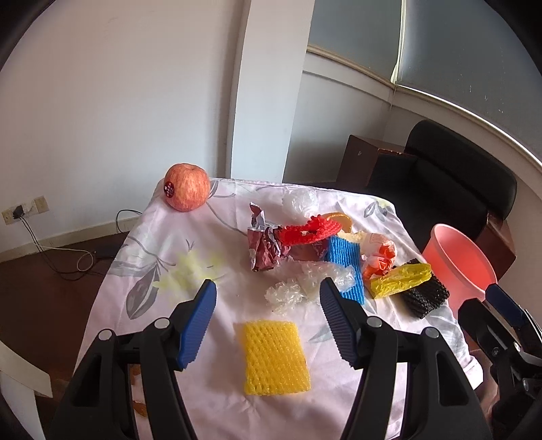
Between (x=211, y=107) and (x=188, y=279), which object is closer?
(x=188, y=279)

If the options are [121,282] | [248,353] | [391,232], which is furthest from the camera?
[391,232]

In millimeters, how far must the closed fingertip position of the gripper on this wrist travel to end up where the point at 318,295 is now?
100

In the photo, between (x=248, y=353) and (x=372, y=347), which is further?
(x=248, y=353)

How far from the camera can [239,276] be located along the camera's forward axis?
0.252m

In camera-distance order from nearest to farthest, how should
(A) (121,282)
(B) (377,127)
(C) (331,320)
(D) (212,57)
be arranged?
(C) (331,320) → (A) (121,282) → (D) (212,57) → (B) (377,127)

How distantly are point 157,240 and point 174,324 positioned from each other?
0.763ft

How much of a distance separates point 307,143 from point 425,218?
0.833 m

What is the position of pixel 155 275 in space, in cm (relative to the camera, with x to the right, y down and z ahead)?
(-14.2, 5.6, 22.9)

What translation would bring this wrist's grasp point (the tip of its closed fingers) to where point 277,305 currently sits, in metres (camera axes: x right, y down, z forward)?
(0.008, 0.041, 0.071)

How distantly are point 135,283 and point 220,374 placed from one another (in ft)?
0.477

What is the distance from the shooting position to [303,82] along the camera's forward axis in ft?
3.093

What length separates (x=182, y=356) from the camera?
0.063m

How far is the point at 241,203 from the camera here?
1.235ft

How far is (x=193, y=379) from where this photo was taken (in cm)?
14.4

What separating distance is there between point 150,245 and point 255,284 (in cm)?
15.8

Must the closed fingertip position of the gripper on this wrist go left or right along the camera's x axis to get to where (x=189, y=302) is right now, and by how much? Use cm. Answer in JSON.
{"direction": "left", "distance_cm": 3.9}

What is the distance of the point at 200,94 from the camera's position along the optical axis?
70.4 cm

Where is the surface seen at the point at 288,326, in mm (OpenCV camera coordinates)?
(18, 96, 193)

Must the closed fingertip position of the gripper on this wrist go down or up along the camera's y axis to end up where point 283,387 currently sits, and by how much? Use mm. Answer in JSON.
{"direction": "down", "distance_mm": 94}

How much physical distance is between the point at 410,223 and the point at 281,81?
0.771 metres

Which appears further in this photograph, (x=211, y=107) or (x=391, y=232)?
(x=211, y=107)

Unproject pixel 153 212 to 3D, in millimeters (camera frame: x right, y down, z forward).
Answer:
(-192, -29, 308)

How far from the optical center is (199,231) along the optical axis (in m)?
0.304

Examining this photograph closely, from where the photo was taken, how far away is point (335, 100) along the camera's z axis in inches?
42.78

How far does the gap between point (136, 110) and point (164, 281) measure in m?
0.797

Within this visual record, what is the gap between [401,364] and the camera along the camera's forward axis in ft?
0.557
